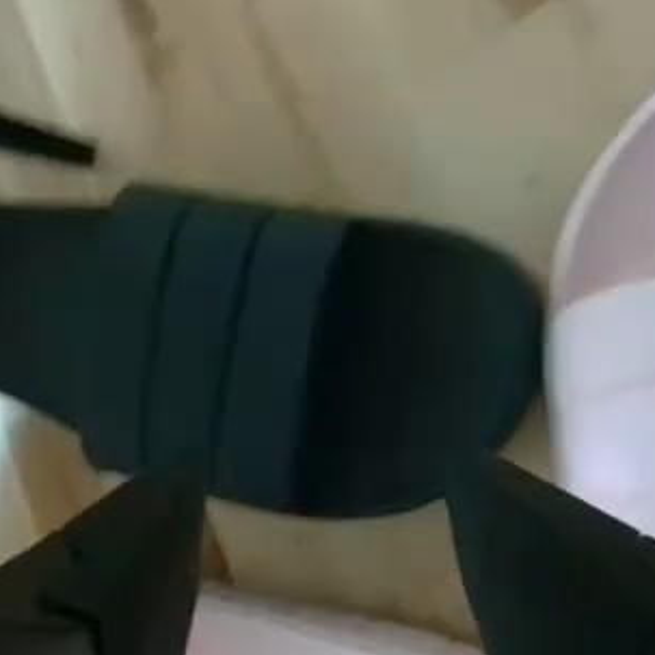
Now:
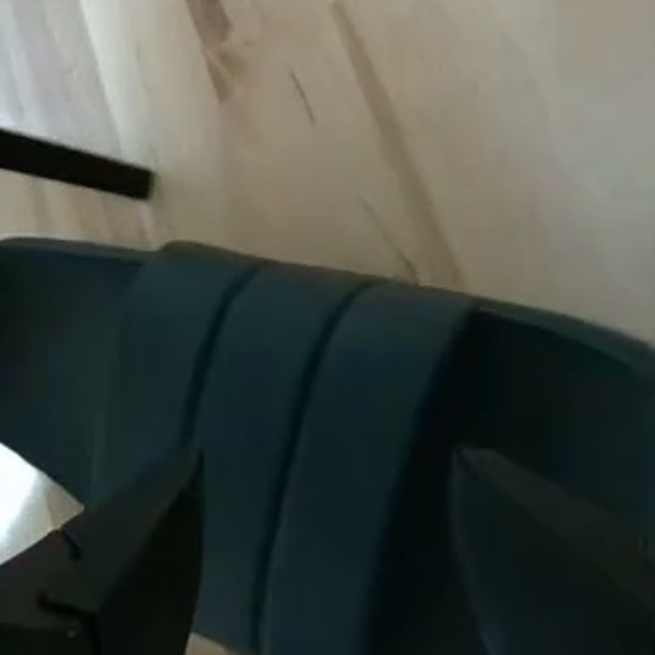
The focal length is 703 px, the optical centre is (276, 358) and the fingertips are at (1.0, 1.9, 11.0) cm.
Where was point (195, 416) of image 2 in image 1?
[160, 332]
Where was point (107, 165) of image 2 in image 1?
[52, 140]
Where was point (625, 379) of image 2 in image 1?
[460, 262]
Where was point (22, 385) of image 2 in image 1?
out of view
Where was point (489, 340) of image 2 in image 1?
[366, 243]
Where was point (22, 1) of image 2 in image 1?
out of view
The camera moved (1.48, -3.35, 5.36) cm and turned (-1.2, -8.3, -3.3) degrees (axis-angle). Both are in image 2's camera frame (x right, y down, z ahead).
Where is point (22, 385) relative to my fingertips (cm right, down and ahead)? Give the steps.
In image 1: out of view, so can't triangulate
Depth by eye ≈ 23.7 cm
Right of the camera = (x − centre x) × depth ÷ focal length = (22 − 276) × 23.7 ÷ 703 = -8.6 cm
Down from the camera = (y − centre y) × depth ÷ focal length = (385 − 358) × 23.7 ÷ 703 = 0.9 cm
Offset = (right, down, depth) − fingertips = (-8.6, 0.9, 23.7) − (1.0, 1.9, 11.0) = (-9.6, -1.0, 12.7) cm
If I closed now, would that point be between the fingertips? no
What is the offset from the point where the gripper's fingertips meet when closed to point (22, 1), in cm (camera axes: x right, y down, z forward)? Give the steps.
In image 1: out of view, so can't triangulate
Depth by eye ≈ 28.2 cm
Right of the camera ≈ -10.3 cm
Down from the camera ≈ -14.5 cm
Offset = (right, down, depth) − fingertips = (-10.3, -14.5, 28.2) − (1.0, 1.9, 11.0) = (-11.3, -16.4, 17.2) cm
If I closed now, would that point be between the fingertips? no
